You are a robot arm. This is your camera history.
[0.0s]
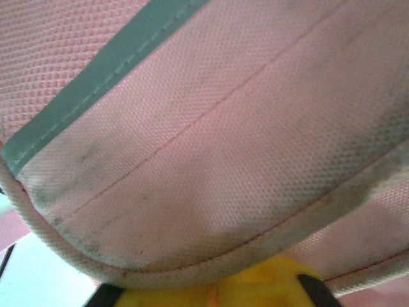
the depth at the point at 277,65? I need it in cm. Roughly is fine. Maybe 7 cm.
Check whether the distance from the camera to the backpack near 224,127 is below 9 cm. yes
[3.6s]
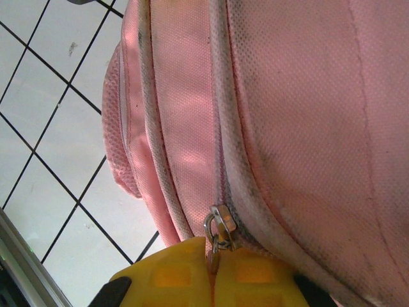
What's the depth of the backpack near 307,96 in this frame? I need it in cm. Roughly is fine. Looks like 7 cm.
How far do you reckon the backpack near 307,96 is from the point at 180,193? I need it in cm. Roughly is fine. Approximately 6 cm.
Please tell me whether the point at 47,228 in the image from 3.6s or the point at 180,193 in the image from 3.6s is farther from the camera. The point at 47,228 in the image from 3.6s, by depth.
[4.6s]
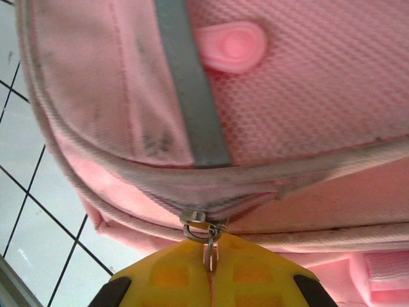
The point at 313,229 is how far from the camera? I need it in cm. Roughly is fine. I'd estimate 8 cm.
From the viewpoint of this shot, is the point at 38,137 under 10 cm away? no
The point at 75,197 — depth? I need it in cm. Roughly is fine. The camera is 28 cm from the point at 75,197.
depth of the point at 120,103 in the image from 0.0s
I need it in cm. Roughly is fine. It's about 8 cm away.
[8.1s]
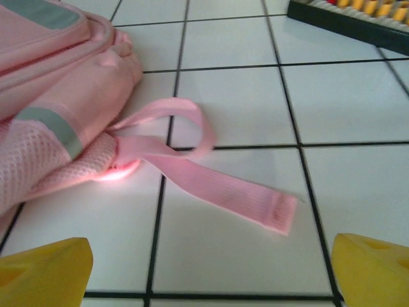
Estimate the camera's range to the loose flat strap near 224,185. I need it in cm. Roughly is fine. I'd say 17 cm.
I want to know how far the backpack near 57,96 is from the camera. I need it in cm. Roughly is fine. Its depth is about 15 cm.
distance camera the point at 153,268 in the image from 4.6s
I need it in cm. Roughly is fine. Maybe 7 cm.
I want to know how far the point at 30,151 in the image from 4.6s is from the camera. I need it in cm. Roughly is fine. I'd say 31 cm.
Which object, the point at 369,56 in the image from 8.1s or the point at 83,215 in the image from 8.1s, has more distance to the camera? That's the point at 369,56 in the image from 8.1s.
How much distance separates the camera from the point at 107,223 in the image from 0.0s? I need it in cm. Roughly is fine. About 7 cm from the camera.
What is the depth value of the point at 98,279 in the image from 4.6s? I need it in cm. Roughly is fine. Somewhere near 26 cm.
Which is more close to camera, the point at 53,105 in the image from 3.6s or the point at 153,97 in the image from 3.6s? It's the point at 153,97 in the image from 3.6s.
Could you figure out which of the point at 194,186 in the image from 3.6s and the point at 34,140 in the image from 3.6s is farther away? The point at 34,140 in the image from 3.6s, by depth.
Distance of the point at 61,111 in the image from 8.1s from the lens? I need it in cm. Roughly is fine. I'd say 15 cm.
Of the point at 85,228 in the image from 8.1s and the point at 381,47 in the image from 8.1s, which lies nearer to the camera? The point at 85,228 in the image from 8.1s, I think.
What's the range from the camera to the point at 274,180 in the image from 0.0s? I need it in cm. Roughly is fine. Estimated at 7 cm.
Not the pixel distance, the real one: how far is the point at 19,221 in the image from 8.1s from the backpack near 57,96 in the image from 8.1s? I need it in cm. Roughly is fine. About 9 cm.
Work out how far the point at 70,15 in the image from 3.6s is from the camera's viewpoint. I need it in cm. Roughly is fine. Somewhere near 31 cm.
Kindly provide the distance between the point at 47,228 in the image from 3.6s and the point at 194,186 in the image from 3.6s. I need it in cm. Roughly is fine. About 29 cm apart.
